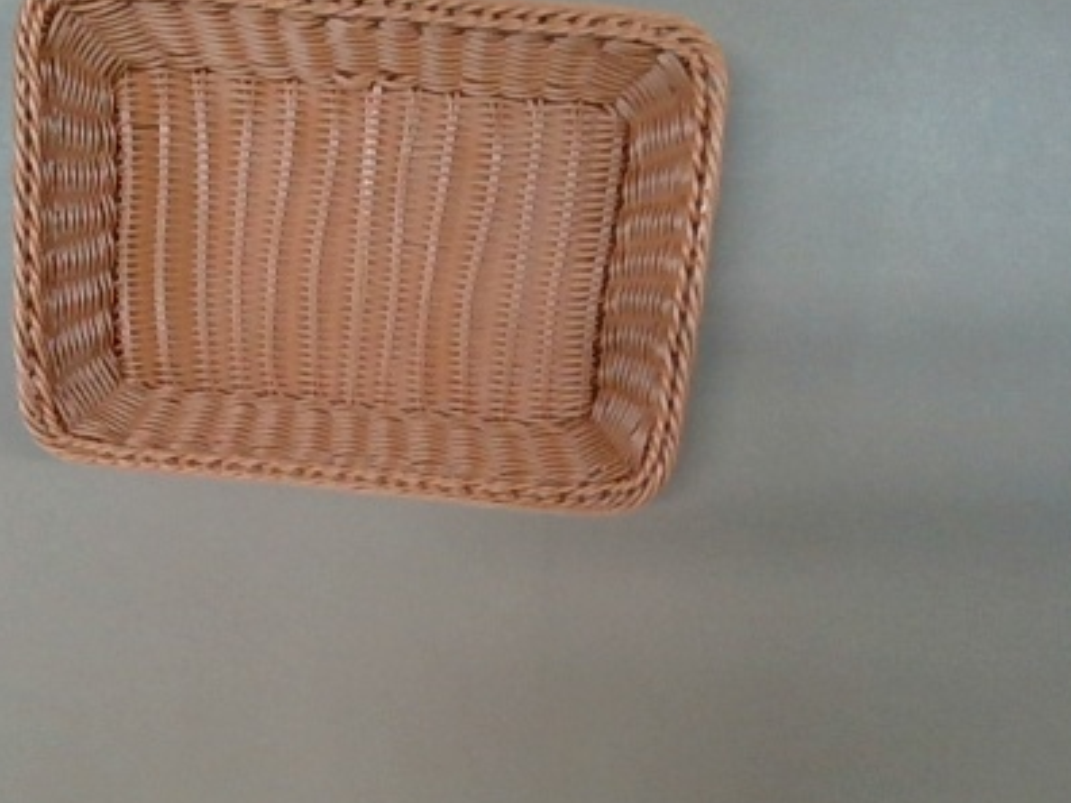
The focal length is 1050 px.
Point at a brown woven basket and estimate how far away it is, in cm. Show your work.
Position in the image: (355, 236)
Opposite edges: (17, 204), (700, 270)
Size in the image = sqrt((700 - 17)^2 + (270 - 204)^2) = 686 px
Actual size ≈ 34.4 cm
Depth = focal length * actual size / size in the image = 1050 * 34.4 / 686 = 52.7 cm
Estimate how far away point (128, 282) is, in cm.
58.9
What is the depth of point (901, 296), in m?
0.576
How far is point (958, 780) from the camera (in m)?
0.646
